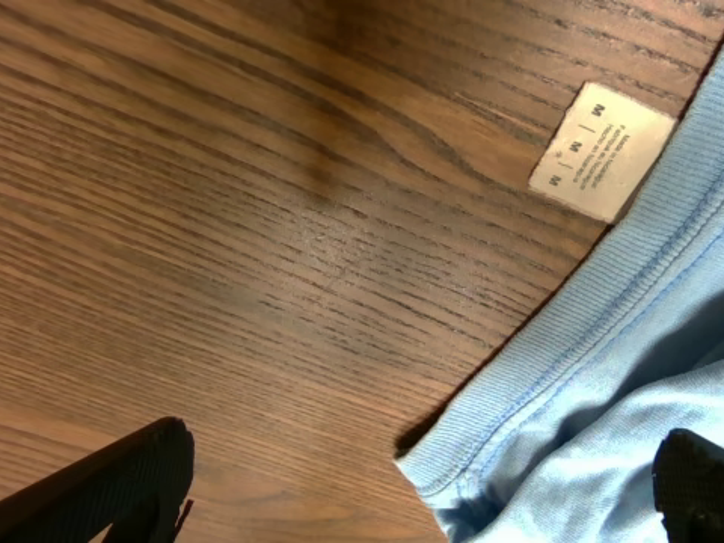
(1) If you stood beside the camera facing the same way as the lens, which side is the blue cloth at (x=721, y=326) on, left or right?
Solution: right
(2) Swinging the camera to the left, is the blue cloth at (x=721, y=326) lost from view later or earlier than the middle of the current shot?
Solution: earlier
